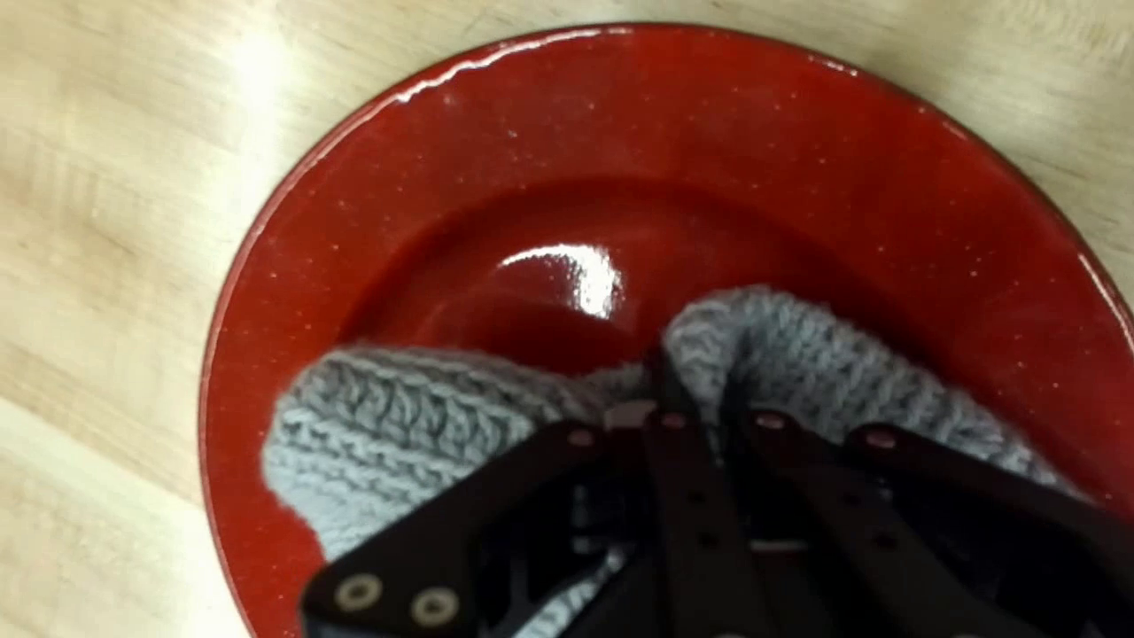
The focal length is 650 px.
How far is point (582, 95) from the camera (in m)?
0.160
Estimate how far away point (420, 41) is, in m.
0.185
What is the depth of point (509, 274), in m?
0.188
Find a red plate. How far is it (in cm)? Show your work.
Location: (620, 106)
Endpoints: (204, 365), (1081, 240)
Span in the image = √((1081 − 204)² + (365 − 240)²) = 886 px
Physical span ≈ 23.6 cm
Depth = focal length × physical span / span in the image = 650 × 23.6 / 886 = 17.3 cm
